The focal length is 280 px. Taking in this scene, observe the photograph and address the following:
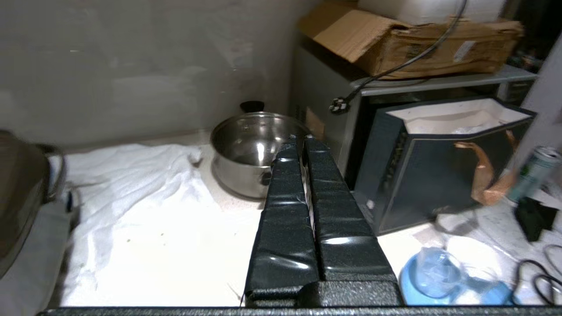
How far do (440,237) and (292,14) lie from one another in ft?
2.091

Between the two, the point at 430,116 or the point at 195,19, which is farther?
the point at 195,19

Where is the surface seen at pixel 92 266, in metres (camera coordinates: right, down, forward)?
(-0.336, 0.191, 0.493)

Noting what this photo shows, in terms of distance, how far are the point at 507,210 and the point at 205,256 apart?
689 millimetres

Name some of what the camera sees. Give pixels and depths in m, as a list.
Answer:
- steel pan (241, 154): 0.752 m
- dark box (439, 175): 0.506 m

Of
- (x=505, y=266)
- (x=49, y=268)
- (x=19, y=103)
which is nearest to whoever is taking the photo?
(x=49, y=268)

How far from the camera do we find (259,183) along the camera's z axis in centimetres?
62.6

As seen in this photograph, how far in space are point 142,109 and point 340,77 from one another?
53.0 centimetres

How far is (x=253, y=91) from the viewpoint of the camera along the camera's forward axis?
830mm

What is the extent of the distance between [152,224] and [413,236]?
54.4cm

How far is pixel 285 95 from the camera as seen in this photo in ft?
2.852

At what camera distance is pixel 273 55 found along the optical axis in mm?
781

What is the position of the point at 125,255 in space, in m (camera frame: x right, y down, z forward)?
(-0.289, 0.180, 0.515)

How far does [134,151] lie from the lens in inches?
29.44

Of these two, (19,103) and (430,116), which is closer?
(430,116)

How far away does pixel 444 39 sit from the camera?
18.77 inches

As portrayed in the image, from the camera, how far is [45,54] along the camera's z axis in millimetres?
613

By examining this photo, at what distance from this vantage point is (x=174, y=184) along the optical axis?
2.207 feet
